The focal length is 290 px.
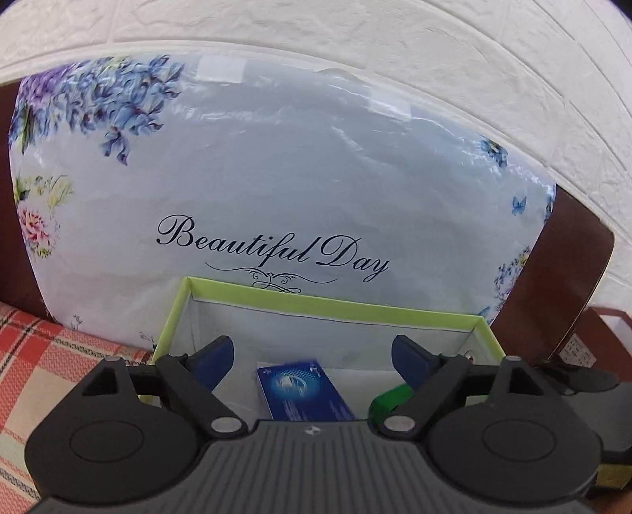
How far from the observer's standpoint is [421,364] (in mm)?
110

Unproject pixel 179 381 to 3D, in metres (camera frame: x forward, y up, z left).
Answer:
(0.079, -0.035, 0.040)

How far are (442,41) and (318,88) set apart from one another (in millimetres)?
108

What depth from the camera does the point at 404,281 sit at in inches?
8.96

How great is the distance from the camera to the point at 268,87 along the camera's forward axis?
0.147 m

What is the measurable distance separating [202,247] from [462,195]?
0.192 metres

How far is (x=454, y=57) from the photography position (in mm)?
156

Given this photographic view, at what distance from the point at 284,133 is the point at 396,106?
7.2cm

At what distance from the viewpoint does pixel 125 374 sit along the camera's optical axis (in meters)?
0.078

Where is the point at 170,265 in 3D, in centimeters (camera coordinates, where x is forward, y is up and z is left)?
(20.2, 0.2, 10.6)

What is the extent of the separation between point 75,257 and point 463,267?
33.0 centimetres

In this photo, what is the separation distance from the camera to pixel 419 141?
170 mm

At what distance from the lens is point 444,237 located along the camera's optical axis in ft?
0.687

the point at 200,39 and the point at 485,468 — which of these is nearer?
the point at 485,468

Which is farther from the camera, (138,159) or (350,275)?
(350,275)

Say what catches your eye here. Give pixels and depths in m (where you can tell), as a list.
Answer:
- lime-green open box [327, 306]: 0.228 m
- brown box [608, 331]
- flowered bag [275, 177]: 0.176 m
- blue tablet box [304, 393]: 0.229 m

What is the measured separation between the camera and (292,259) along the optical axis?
0.208 meters

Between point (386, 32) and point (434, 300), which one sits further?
point (434, 300)
